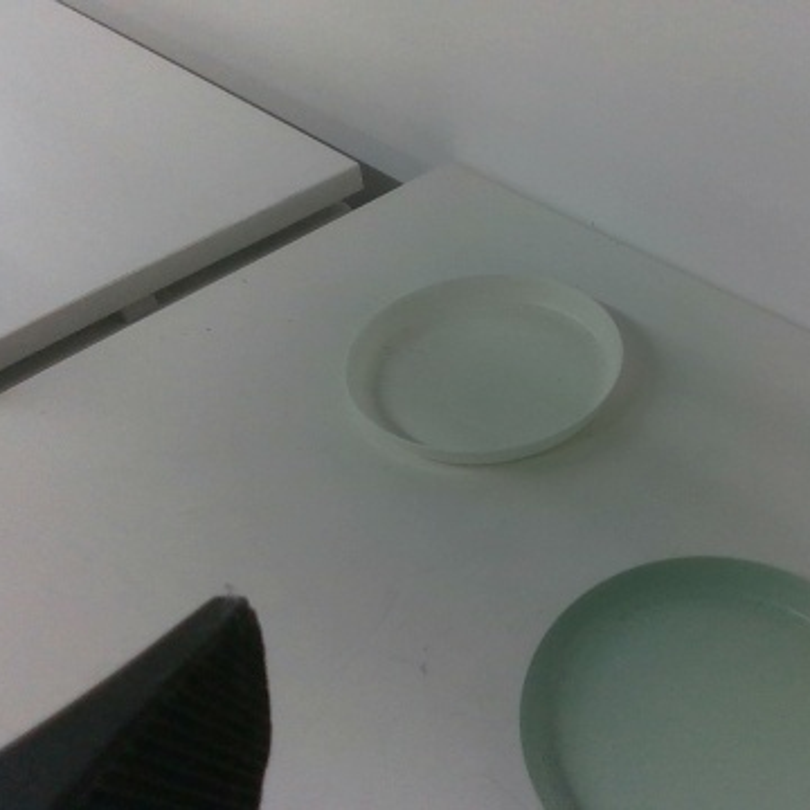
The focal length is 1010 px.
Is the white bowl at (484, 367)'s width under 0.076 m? No.
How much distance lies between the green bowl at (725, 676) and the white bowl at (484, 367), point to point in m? 0.272 m.
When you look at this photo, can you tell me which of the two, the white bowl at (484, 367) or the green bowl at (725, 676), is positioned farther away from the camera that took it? The white bowl.
